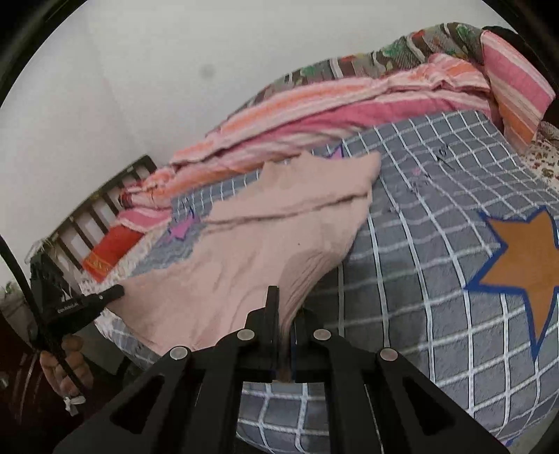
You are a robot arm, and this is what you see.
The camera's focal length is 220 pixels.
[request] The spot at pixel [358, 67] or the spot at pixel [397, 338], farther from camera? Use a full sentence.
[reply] Out of the spot at pixel [358, 67] and the spot at pixel [397, 338], the one further from the camera is the spot at pixel [358, 67].
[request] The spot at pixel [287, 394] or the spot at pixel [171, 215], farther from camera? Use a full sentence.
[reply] Out of the spot at pixel [287, 394] and the spot at pixel [171, 215], the one further from the camera is the spot at pixel [171, 215].
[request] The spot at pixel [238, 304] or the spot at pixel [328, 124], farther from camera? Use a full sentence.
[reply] Out of the spot at pixel [238, 304] and the spot at pixel [328, 124], the one further from the camera is the spot at pixel [328, 124].
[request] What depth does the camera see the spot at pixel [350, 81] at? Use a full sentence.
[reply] The spot at pixel [350, 81] lies at roughly 0.463 m from the camera.
